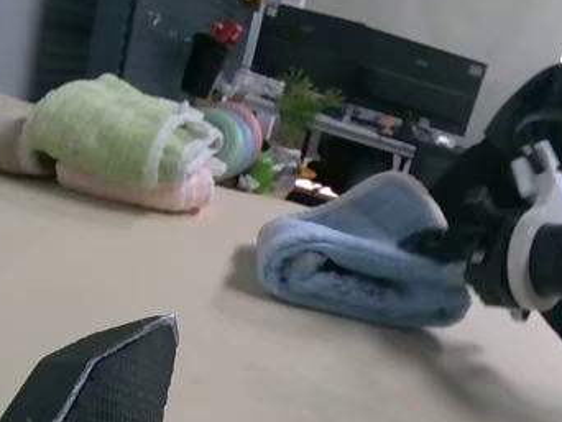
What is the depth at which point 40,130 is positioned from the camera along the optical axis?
534 mm

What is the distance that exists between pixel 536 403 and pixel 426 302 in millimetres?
103

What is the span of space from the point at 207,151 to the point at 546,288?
13.46 inches

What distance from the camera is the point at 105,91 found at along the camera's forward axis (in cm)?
60.9

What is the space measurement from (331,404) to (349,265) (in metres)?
0.152

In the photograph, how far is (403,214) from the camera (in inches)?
18.86

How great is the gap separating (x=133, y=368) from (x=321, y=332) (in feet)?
1.055

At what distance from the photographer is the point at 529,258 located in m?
0.389

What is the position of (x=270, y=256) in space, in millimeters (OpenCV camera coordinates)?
(-7, 32, 444)

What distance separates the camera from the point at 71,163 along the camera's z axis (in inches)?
21.20

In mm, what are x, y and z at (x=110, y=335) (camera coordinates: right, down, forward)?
(-22, 16, 86)

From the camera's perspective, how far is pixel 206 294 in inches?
16.14

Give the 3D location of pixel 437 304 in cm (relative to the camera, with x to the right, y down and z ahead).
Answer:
(11.1, 6.6, 44.7)

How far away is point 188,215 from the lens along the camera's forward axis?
0.586 meters

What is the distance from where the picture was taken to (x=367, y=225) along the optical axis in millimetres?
475

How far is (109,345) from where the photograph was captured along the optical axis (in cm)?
8.1

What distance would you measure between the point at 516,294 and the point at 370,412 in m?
0.142

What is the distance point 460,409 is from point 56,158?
14.77 inches
